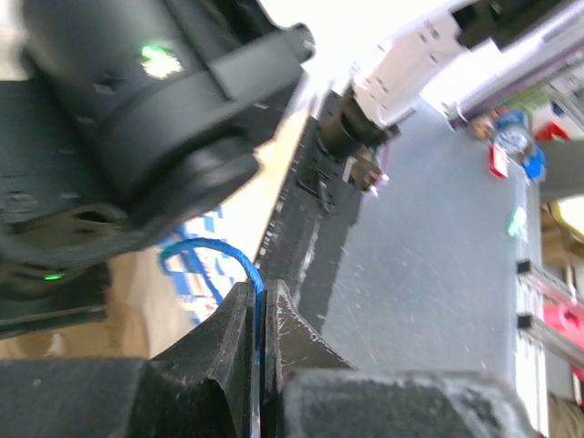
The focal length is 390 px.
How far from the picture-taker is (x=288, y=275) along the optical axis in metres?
0.495

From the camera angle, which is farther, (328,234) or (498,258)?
(498,258)

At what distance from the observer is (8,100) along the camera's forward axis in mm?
121

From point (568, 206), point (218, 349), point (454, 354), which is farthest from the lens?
point (568, 206)

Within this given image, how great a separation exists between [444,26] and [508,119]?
0.671m

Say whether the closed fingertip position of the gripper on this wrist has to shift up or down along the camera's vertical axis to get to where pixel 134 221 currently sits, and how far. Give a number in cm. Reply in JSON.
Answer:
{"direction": "up", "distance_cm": 2.6}

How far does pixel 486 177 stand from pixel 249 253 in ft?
1.936

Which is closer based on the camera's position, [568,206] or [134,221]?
[134,221]

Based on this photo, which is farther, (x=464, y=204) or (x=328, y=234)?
(x=464, y=204)

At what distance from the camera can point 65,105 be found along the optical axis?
0.394 ft

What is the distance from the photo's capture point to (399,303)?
57.8 cm

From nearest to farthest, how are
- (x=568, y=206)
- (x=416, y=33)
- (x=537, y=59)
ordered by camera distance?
(x=416, y=33)
(x=537, y=59)
(x=568, y=206)

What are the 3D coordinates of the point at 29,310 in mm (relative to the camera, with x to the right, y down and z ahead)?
(-142, 50, 206)

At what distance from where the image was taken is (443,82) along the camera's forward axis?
79.7cm

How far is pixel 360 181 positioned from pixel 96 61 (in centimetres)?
52.9

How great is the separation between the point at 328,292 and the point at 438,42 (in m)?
0.318

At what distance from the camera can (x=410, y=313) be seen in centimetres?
58.2

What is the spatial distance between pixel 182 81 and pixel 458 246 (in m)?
0.681

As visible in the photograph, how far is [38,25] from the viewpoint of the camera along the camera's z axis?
11.0 cm

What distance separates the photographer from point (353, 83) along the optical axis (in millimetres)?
471

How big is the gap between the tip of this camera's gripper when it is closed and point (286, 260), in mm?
354

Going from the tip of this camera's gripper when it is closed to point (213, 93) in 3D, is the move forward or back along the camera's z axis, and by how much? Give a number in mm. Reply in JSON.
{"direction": "back", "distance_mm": 41}

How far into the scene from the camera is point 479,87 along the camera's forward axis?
777 mm

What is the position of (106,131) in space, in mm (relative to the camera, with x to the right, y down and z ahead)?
(-53, -25, 110)

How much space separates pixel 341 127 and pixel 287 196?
0.125 meters

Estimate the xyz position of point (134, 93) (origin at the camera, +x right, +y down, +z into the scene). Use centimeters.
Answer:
(-4.2, -3.4, 10.4)

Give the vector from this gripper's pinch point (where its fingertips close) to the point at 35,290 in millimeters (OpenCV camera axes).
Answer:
(-121, 11, 50)
